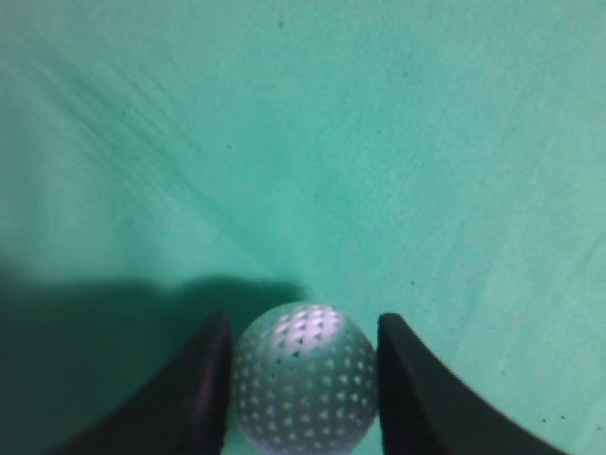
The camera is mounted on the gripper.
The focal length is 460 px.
camera to the point at (x=438, y=416) distance pls
[mm] Roughly is fine. Number only.
Answer: 74
Looking at this photo, what's the depth of the point at (x=407, y=365)? [mm] Roughly is fine. Number only.
Answer: 90
Estimate how far from the lens the point at (x=512, y=442) is. [mm] Roughly is fine. Number only.
Answer: 66
